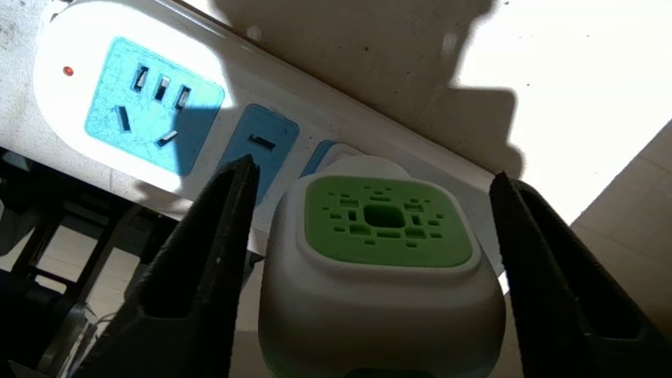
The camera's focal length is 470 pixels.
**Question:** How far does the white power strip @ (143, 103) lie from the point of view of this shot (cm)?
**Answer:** 17.1

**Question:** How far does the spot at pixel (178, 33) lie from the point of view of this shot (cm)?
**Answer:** 16.1

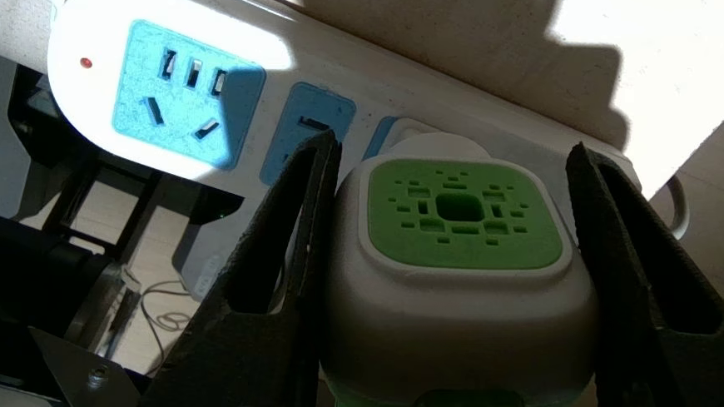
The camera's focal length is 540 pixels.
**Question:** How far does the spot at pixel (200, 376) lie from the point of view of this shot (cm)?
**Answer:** 6.9

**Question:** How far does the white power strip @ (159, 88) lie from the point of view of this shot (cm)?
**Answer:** 15.7

